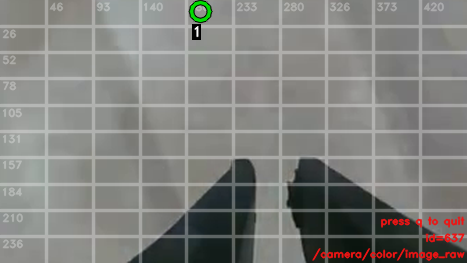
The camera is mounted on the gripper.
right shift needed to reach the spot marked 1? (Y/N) N
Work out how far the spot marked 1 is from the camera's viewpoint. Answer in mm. 175
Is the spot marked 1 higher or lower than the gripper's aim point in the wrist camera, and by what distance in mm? up 26
